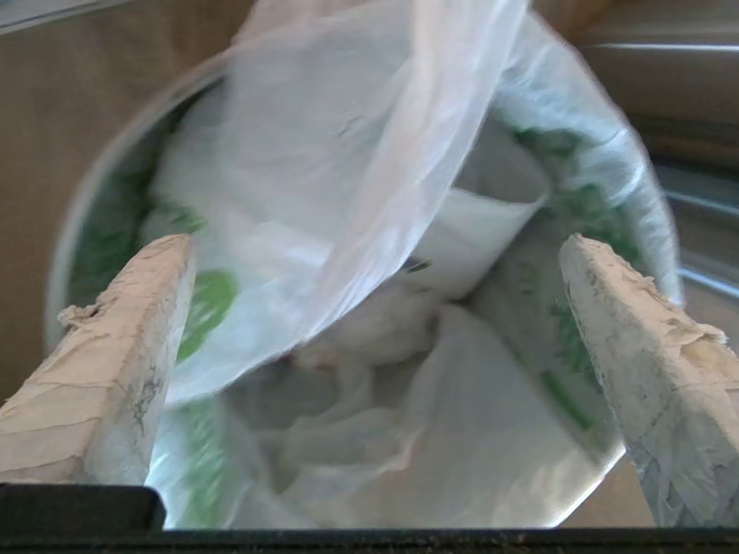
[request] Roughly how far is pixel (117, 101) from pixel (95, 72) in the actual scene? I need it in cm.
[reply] 2.6 centimetres
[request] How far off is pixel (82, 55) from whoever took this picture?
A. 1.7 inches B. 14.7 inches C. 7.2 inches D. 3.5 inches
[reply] B. 14.7 inches
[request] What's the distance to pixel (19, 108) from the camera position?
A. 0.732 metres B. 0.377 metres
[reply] B. 0.377 metres
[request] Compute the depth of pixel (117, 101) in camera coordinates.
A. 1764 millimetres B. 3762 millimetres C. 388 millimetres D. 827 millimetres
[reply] C. 388 millimetres
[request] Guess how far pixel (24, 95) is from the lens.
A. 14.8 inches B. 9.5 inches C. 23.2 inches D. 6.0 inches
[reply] A. 14.8 inches
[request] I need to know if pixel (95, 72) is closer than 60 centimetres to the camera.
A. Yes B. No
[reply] A. Yes
